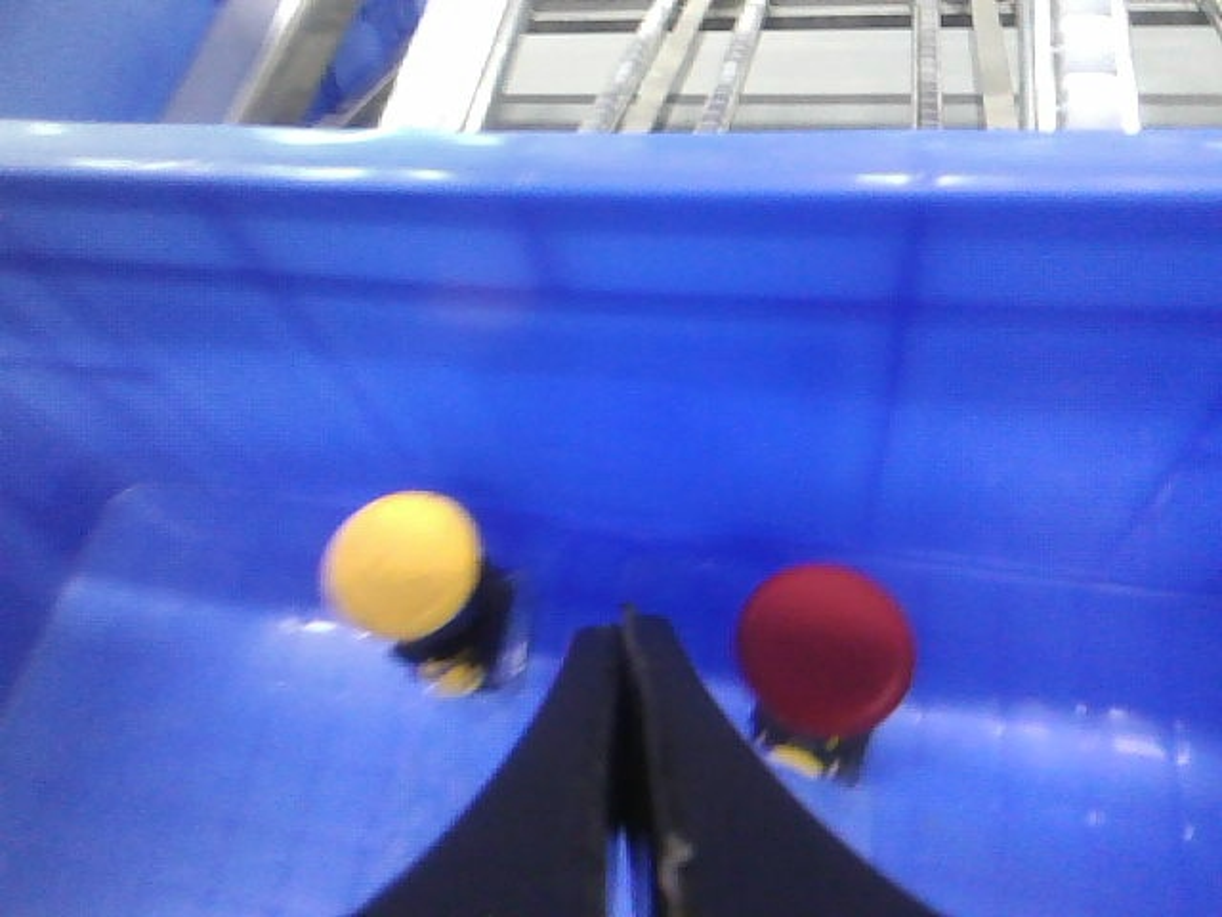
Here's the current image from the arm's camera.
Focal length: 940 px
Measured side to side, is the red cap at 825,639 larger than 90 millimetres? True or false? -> False
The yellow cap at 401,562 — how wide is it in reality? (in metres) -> 0.039 metres
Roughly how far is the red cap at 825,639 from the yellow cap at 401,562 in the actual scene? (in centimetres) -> 10.3 centimetres
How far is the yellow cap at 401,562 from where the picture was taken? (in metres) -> 0.232 metres
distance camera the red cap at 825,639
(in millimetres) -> 209 millimetres
